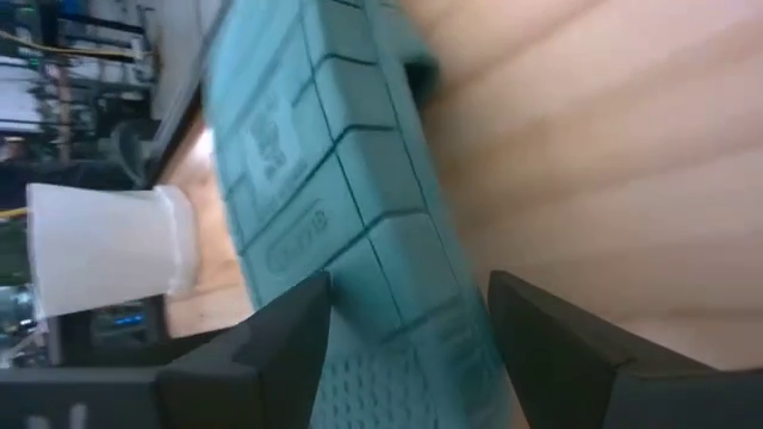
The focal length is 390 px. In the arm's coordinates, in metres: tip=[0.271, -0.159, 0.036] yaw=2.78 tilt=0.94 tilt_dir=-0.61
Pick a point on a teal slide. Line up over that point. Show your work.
Teal slide: at (322, 69)
Where the gripper would land: (416, 282)
Gap right in the picture ≈ -0.023 m
Gap up in the picture ≈ 0.059 m
Picture right, in the arm's axes = (cos(yaw), sin(yaw)) = (cos(2.78), sin(2.78)) = (-0.935, 0.354)
Picture up, in the arm's axes = (-sin(yaw), cos(yaw)) = (-0.354, -0.935)
Move = gap right * picture right + gap up * picture up = -0.023 * (-0.935, 0.354) + 0.059 * (-0.354, -0.935) = (0.001, -0.063) m
New position = tip + move = (0.271, -0.159) + (0.001, -0.063) = (0.272, -0.222) m
Length of the move = sqrt(0.001^2 + (-0.063)^2) = 0.063 m
Lined up before moving (within 0.02 m)? 0.063 >= 0.02, so no
